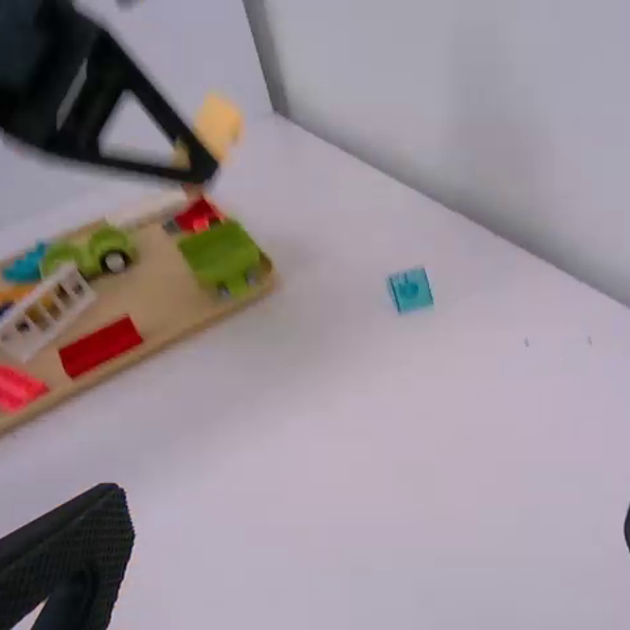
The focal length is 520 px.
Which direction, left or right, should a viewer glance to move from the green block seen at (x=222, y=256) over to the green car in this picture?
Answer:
Left.
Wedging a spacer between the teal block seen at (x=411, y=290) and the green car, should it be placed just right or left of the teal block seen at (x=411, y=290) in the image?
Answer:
Left.
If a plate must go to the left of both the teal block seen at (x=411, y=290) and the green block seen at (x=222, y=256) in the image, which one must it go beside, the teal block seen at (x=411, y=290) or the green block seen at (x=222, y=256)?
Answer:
The green block.
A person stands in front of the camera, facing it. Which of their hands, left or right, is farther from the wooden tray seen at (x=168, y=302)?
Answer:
Left.
